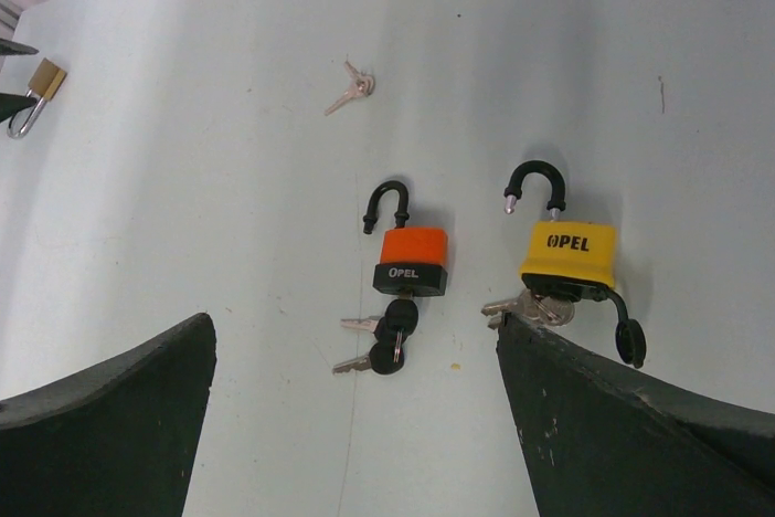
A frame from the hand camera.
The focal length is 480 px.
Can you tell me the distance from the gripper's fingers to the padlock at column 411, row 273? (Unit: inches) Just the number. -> 6
